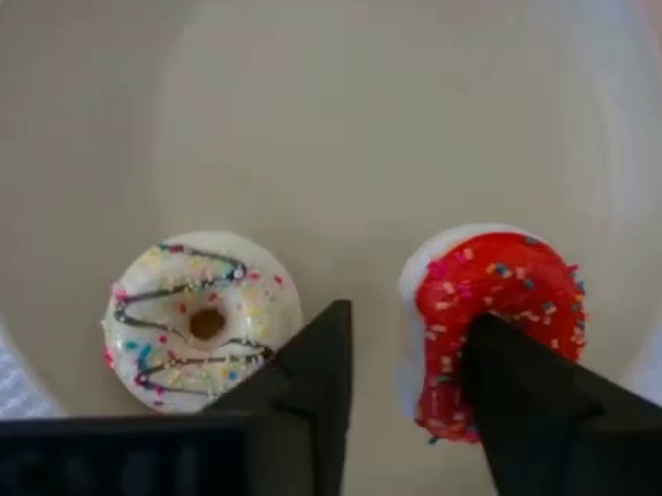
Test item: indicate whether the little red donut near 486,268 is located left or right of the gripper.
Right, that's it.
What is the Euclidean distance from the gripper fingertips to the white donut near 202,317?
5.1 cm away.
